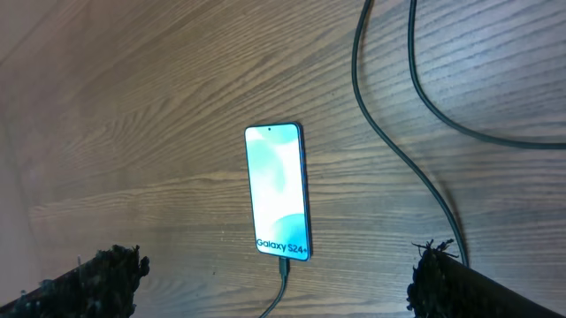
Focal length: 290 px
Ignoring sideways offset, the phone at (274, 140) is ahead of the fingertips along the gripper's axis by 23.2 cm.
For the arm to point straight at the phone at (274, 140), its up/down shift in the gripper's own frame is 4.7 cm down.
